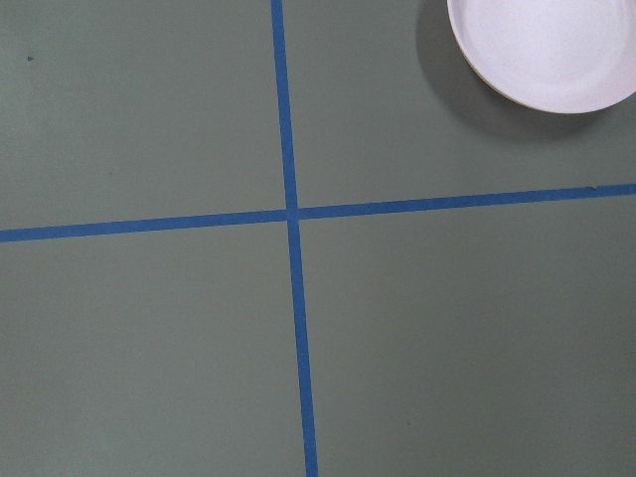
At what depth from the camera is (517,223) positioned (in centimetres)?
40.0

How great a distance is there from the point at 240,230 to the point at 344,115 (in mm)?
132

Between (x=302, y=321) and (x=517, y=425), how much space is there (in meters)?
0.20

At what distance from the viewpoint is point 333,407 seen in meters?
0.39

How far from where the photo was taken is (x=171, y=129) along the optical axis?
392 mm

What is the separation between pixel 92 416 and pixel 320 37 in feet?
1.23

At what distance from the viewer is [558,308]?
0.40m

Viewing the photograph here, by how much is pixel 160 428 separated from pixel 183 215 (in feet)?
0.59

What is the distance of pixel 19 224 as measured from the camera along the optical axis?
385mm

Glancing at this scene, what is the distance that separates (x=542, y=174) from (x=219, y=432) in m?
0.35

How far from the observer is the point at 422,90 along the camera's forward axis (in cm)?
40.1

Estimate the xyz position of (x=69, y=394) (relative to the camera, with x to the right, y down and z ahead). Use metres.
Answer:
(-0.207, 0.128, 0.383)

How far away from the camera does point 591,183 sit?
1.324ft

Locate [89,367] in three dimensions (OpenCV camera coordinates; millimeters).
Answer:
(-190, 106, 384)

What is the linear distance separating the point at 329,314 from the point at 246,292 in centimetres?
7.2

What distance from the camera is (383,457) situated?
15.37 inches

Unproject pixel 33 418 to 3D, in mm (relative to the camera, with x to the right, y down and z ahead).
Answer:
(-236, 148, 381)

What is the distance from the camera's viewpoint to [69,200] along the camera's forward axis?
0.39 metres
